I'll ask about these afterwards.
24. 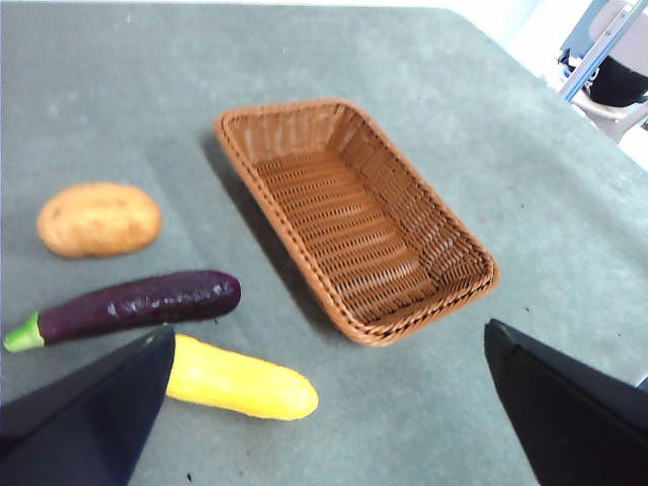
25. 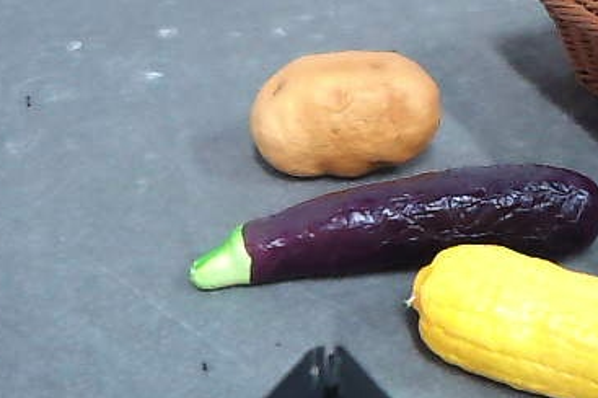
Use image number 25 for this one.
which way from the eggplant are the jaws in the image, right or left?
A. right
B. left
B. left
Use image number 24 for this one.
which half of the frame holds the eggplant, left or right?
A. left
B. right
A. left
